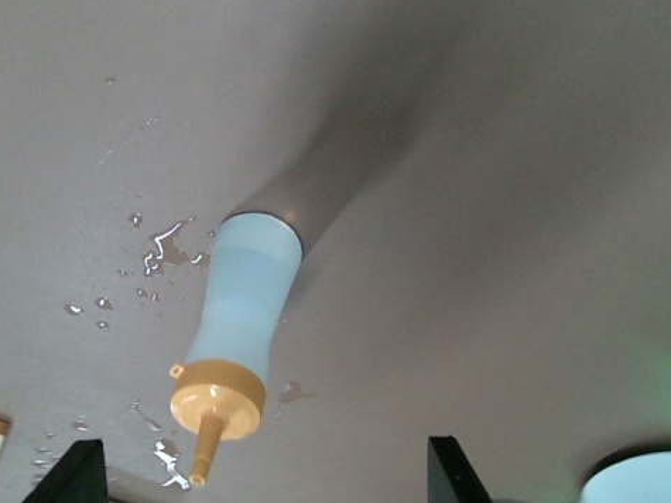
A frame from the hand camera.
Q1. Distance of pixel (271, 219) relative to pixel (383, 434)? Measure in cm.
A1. 29.5

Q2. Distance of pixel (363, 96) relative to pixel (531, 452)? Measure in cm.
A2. 43.5

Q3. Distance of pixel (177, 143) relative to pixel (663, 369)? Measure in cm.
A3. 45.7

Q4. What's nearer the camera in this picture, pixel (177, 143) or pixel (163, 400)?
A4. pixel (177, 143)

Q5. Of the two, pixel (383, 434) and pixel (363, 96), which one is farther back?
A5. pixel (383, 434)

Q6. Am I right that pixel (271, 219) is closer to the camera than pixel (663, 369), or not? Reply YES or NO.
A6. YES

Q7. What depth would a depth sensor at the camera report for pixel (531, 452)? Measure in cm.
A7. 59.0

